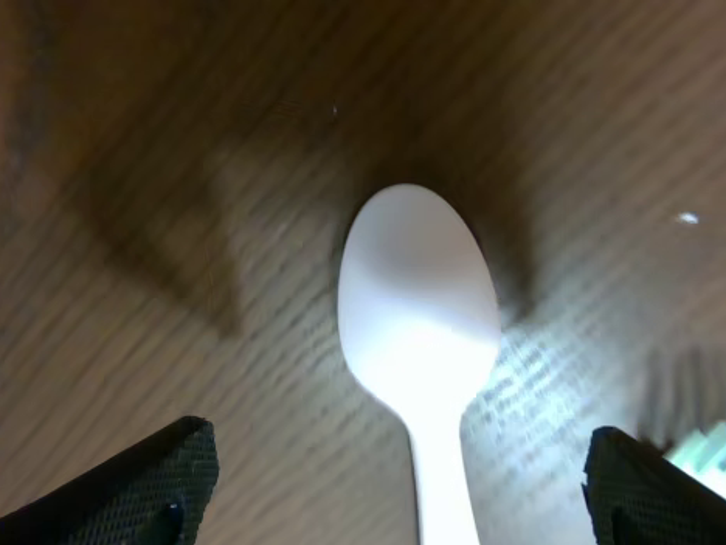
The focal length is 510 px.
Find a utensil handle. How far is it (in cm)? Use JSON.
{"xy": [449, 530], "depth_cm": 13.8}
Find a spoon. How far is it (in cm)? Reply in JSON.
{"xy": [421, 328], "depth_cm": 10.8}
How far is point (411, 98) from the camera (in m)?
0.093
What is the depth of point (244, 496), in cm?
13.2
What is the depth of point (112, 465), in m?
0.077
